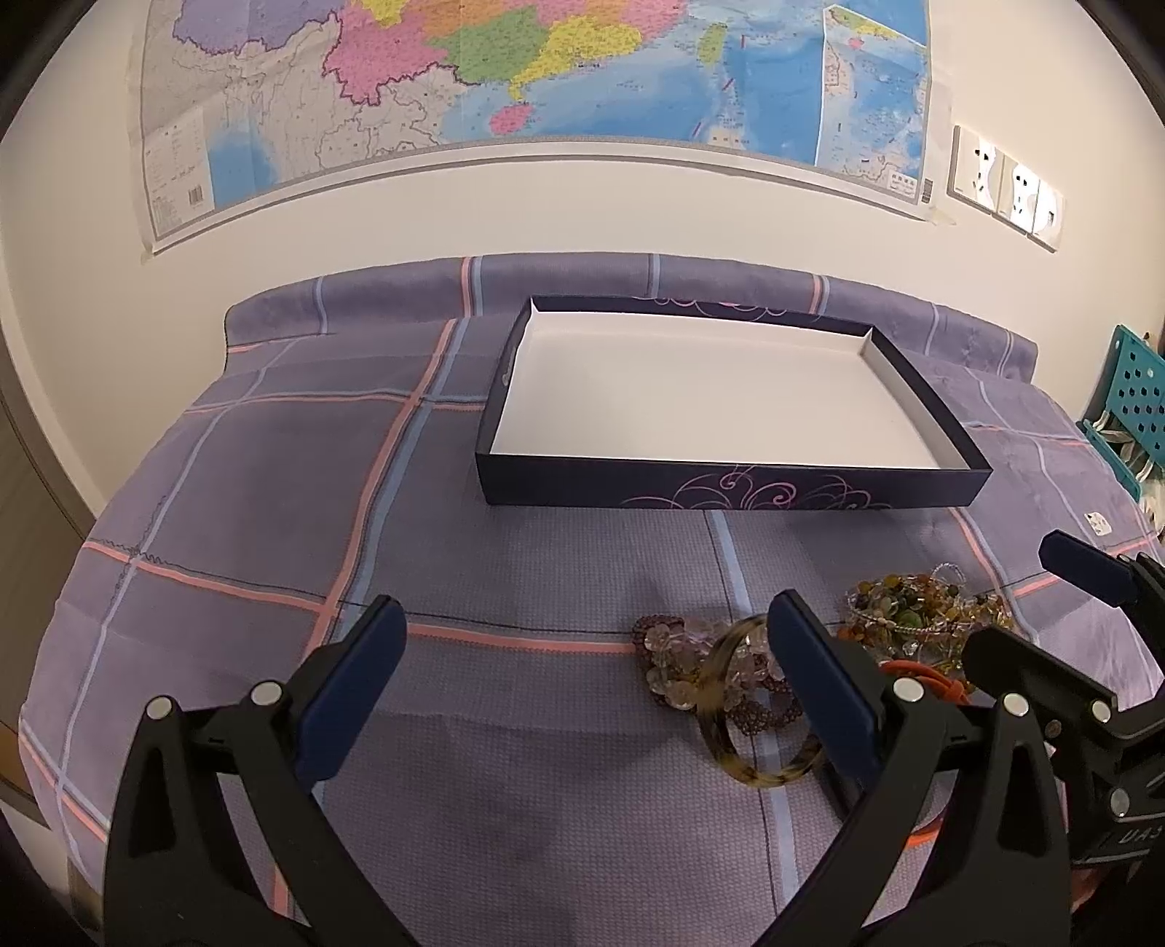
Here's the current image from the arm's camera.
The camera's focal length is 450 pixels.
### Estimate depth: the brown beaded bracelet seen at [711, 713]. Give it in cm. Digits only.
11.6

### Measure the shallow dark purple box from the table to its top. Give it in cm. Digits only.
2.8

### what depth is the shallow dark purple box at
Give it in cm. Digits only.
19.8

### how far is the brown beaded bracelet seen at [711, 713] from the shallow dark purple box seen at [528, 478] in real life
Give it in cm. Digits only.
12.4

